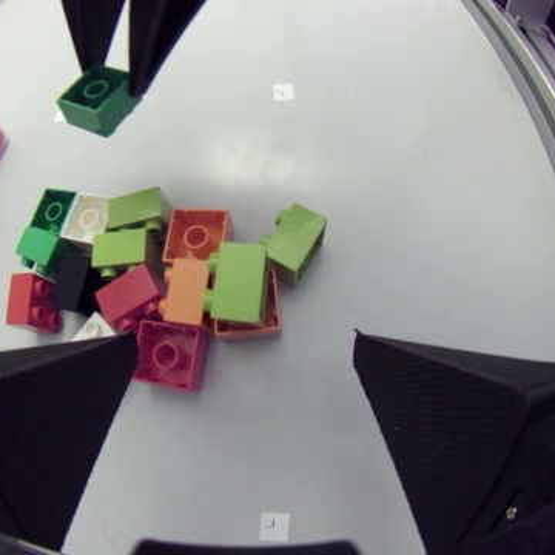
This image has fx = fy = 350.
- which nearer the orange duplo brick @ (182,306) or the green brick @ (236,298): green brick
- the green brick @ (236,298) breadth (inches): 0.8
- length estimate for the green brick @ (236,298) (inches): 1.2
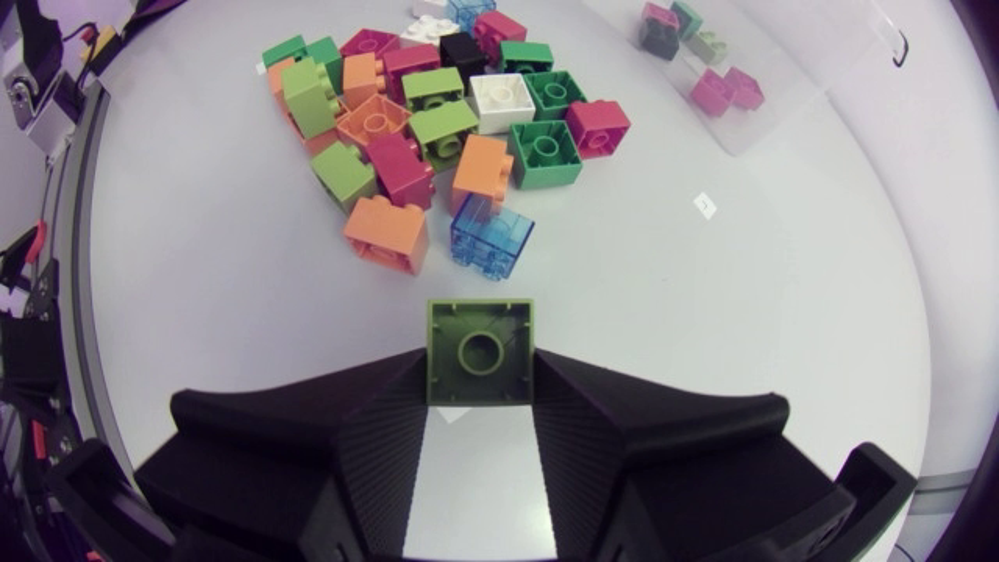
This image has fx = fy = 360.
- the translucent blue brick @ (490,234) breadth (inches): 1.2
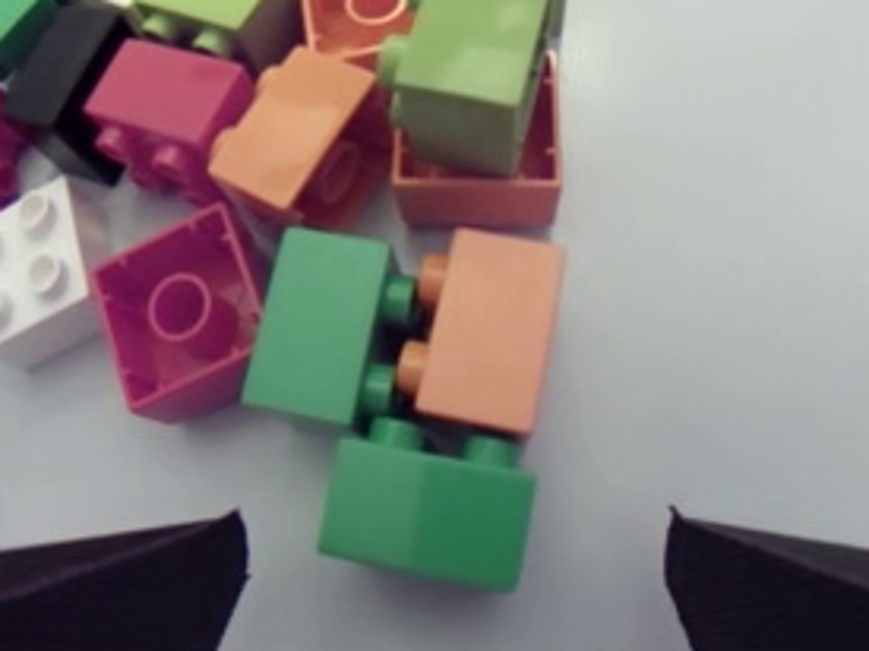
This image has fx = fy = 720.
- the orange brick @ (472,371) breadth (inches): 0.7
